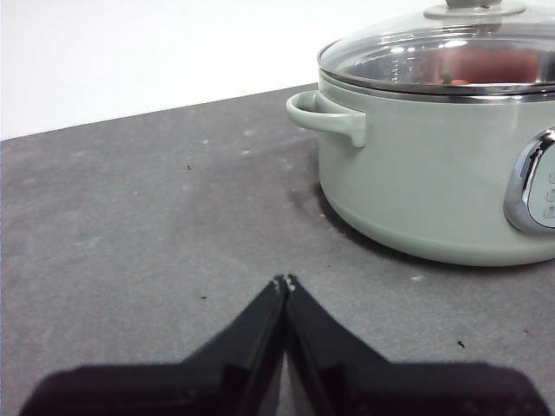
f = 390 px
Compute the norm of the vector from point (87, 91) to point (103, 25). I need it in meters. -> 0.117m
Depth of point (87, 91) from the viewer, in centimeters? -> 70.7cm
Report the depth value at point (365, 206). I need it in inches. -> 12.0in
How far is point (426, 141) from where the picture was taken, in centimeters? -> 24.7cm
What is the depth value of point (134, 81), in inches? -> 28.5in
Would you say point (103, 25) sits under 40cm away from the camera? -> no
